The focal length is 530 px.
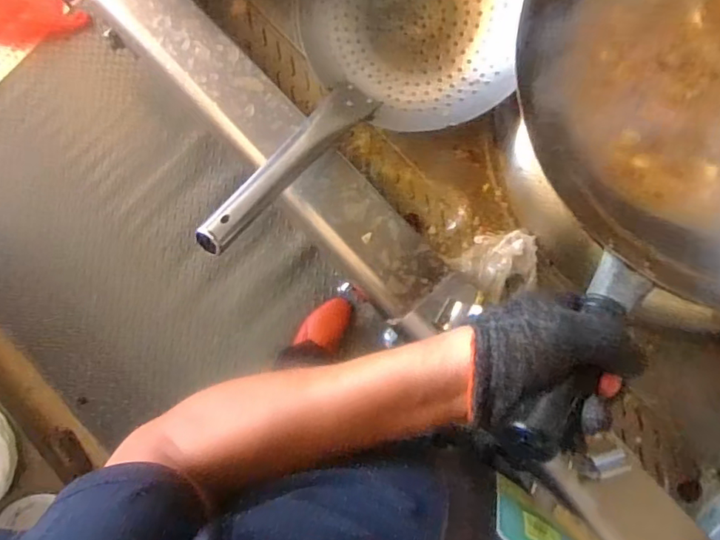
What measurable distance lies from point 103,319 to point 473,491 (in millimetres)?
1258

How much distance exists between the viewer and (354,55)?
2.013ft

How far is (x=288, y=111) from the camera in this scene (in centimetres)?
56.7

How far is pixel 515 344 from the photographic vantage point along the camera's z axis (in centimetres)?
31.9

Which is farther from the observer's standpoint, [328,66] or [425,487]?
[328,66]

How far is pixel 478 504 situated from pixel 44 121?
1.534 metres

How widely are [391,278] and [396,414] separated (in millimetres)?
227

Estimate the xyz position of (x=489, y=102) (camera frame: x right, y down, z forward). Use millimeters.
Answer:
(131, -175, 580)

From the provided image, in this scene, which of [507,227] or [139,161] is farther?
[139,161]

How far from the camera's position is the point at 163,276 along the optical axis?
4.500 feet

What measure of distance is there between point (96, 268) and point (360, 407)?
1.257 meters

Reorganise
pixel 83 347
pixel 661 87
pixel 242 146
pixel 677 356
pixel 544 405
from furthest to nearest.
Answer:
pixel 83 347 > pixel 677 356 > pixel 242 146 > pixel 661 87 > pixel 544 405

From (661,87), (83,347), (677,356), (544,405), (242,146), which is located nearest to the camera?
(544,405)

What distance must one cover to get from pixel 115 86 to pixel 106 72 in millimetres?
46

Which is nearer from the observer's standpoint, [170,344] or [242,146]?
[242,146]

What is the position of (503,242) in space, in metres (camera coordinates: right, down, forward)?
(0.151, -0.030, 0.599)

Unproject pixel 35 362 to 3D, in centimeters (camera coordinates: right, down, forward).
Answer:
(-85.4, 24.4, 129.9)

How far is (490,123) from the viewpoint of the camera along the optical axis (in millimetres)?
623

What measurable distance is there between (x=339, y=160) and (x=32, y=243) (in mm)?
1201

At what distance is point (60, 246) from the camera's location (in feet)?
4.514

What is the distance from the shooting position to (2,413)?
1111mm

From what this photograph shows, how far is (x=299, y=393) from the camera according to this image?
349 mm

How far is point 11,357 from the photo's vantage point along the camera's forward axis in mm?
1292
